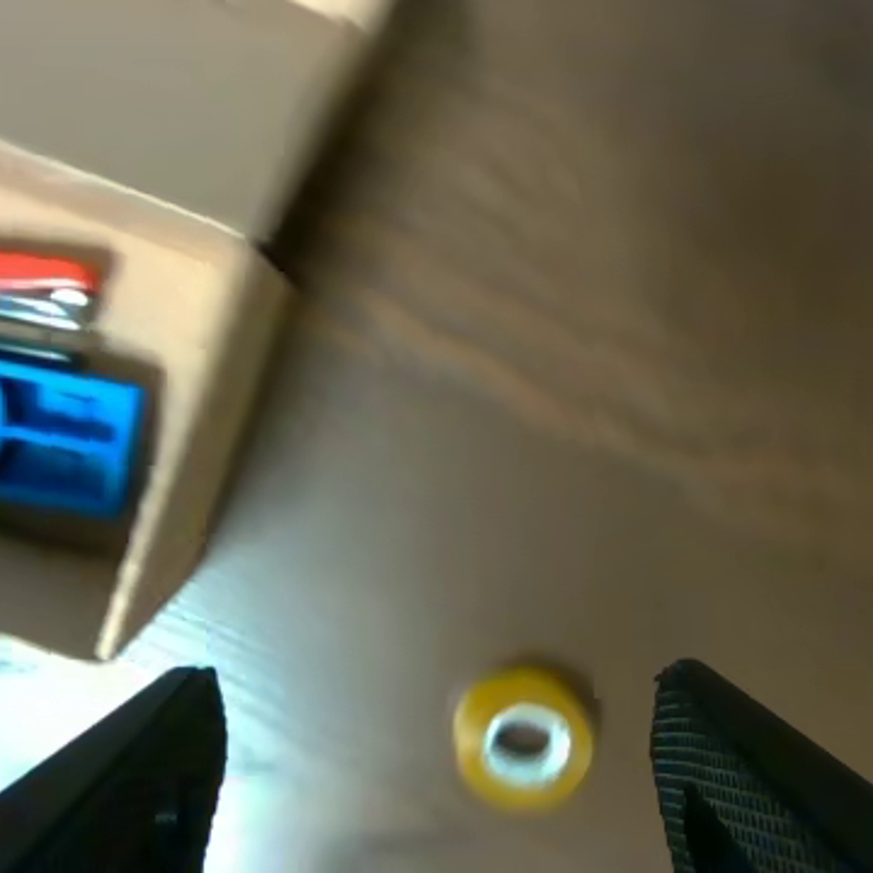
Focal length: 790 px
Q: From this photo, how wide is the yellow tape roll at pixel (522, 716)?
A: 2.3 in
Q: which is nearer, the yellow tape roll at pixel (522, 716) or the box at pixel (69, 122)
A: The box
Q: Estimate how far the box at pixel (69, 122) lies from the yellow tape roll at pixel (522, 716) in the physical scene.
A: 10.9 in
